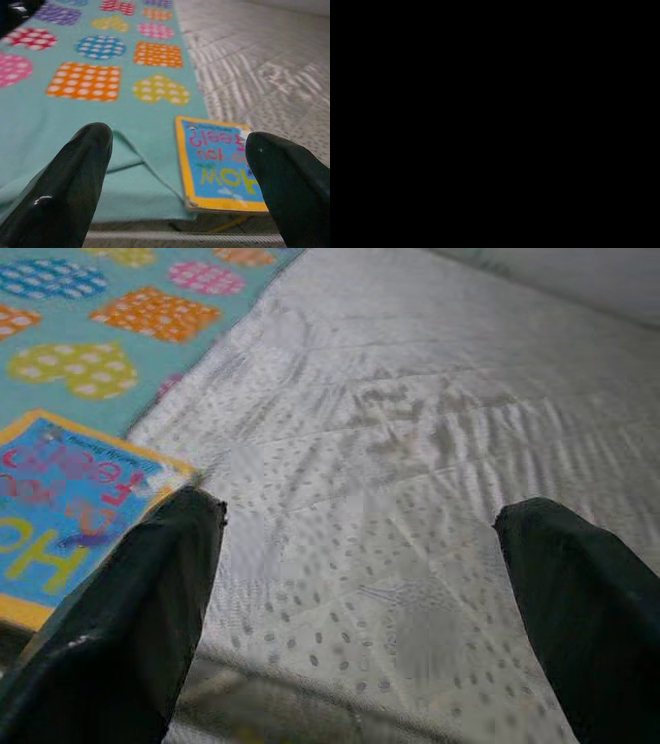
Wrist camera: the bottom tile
sensor-to-book at (62,517) distance (centimetres) = 31.6
the book at (62,517) ↔ point (375,304) distance (centimetres) = 69.1
point-to-point distance point (453,376)–point (17,364) (centimetres) = 57.8
point (530,338) range from camera (centimetres) = 91.1
point (318,388) z distance from camera (centimetres) = 55.4
direct distance point (331,555)–point (397,502) (centimetres) = 10.7
real distance point (318,388) to point (530,338) (centimetres) = 60.6
